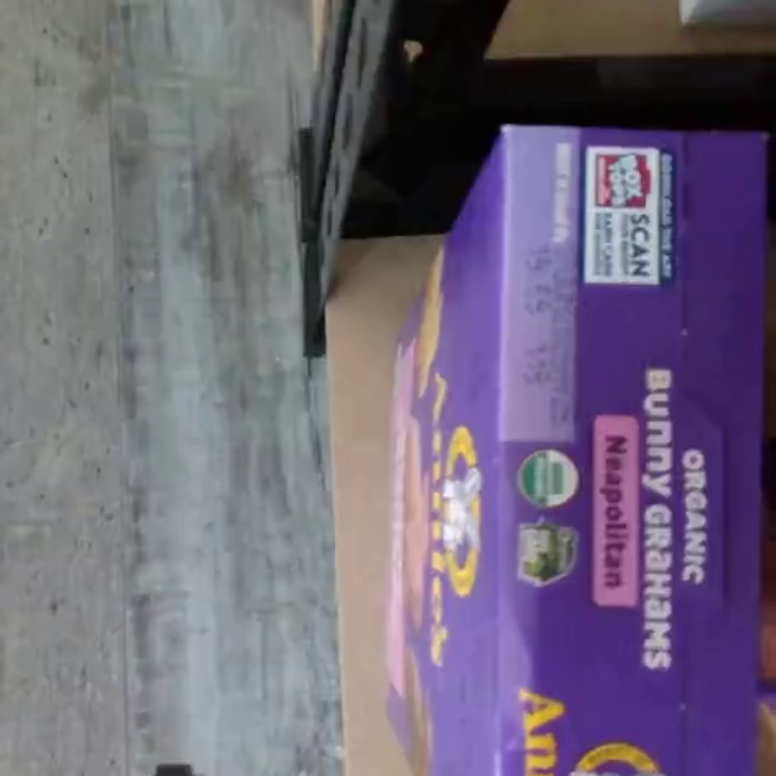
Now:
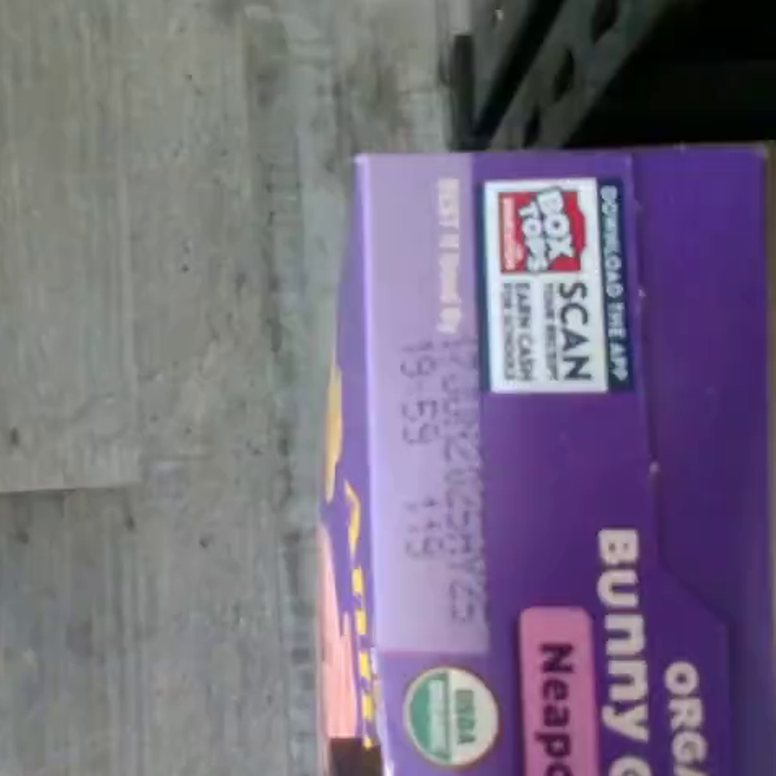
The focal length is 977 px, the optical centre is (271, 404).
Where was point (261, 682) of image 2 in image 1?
[105, 748]
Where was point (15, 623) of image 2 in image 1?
out of view
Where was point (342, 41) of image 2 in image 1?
[201, 130]
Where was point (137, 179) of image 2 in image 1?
[2, 255]
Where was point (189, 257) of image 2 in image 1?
[50, 329]
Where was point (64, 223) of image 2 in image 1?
out of view
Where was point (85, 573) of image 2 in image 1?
out of view
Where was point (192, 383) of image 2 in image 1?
[48, 450]
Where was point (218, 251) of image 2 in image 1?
[78, 323]
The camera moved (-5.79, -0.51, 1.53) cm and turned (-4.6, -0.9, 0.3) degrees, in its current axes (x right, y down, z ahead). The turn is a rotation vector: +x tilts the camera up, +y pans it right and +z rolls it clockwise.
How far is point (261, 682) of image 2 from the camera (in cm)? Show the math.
In image 1: (105, 748)
Lens distortion: small
Corrected for the turn = (105, 748) rotated by (4.6, 0.9, -0.3) degrees = (126, 662)
Parallax in x = 126 - 261 = -135 px
Pixels from centre = 126 - 271 = -145 px
Depth = (focal length × move right - pixels from centre × move ahead) / parallax = (977 × (-5.79) - (-145) × 1.53) / (-135) = (-5656.83 - (-221.85)) / (-135) = -5434.98 / (-135) = 40.3 cm
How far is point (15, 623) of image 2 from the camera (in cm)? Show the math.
In image 1: out of view, so can't triangulate
Estimated depth ≈ 41.5 cm
